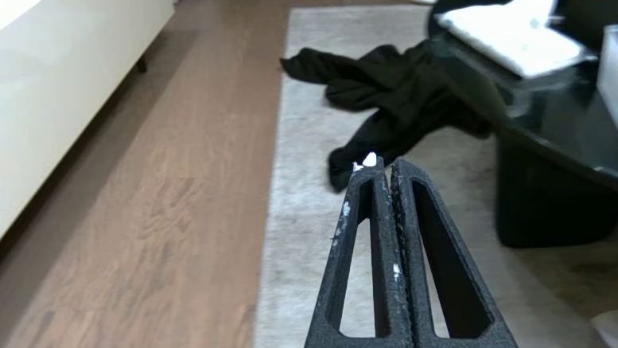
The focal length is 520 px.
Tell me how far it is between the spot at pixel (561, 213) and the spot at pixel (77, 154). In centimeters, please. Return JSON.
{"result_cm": 117.3}
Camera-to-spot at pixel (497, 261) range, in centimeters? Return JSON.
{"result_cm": 98.5}
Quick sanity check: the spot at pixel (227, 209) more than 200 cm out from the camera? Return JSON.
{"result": false}
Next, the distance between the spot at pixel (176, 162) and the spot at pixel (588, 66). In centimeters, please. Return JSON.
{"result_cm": 96.4}
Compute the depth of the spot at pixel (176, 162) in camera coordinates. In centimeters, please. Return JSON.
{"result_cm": 133.7}
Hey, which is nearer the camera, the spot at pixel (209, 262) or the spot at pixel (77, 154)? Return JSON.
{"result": "spot at pixel (209, 262)"}
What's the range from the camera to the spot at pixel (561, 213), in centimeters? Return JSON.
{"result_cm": 94.9}
